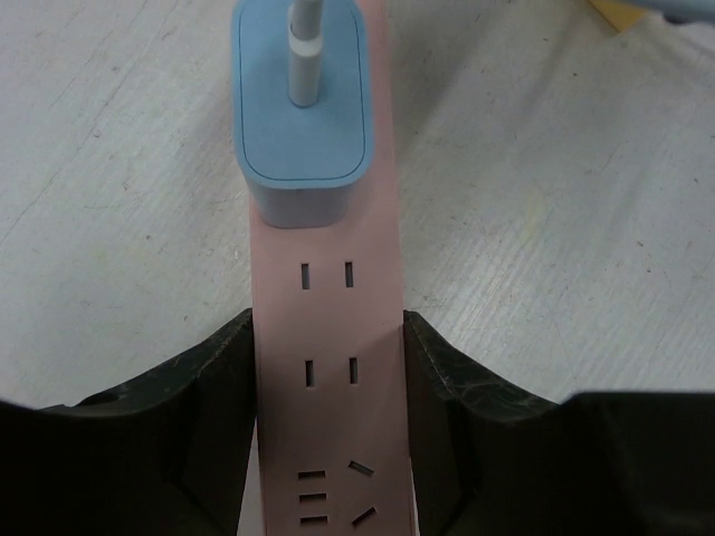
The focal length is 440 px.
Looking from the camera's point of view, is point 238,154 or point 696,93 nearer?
point 238,154

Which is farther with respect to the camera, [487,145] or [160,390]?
[487,145]

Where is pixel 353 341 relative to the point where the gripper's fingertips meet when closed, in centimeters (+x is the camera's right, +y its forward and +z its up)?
(0.7, -2.4, -0.3)

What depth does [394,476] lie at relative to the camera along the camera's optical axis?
0.121 meters

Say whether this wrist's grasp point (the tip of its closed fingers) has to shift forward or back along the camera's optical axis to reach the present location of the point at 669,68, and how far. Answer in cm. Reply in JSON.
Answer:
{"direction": "forward", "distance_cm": 2.2}

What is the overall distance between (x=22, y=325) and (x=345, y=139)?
131mm

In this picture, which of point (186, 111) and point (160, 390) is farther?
point (186, 111)

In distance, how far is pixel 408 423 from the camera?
0.402 ft

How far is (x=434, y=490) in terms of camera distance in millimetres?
86

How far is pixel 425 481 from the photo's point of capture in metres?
0.096

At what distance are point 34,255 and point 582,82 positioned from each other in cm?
21.0

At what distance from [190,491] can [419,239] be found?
11.0 cm

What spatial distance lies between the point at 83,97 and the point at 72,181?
0.100 feet

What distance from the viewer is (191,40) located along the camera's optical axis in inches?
6.21

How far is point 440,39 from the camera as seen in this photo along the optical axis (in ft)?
0.540

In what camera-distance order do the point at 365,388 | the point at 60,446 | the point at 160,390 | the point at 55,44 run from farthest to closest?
1. the point at 55,44
2. the point at 365,388
3. the point at 160,390
4. the point at 60,446

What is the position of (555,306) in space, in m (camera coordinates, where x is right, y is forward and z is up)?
(0.076, 0.161, -0.013)

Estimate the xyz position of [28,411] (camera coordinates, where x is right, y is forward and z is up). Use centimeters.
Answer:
(-3.1, 4.2, -1.4)

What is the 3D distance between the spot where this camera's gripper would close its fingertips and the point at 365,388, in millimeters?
32

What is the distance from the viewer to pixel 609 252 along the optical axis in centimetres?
16.4

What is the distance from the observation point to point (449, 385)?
0.083 metres

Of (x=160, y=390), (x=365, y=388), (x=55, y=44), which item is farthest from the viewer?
(x=55, y=44)

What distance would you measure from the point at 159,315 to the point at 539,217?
14.1 centimetres

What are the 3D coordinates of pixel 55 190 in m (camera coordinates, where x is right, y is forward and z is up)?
(-0.102, 0.150, 0.028)

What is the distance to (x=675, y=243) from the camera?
0.545ft

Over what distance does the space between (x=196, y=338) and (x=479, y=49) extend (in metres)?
0.149

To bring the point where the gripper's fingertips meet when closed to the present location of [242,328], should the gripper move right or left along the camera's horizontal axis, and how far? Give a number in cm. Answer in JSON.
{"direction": "left", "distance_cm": 2.4}
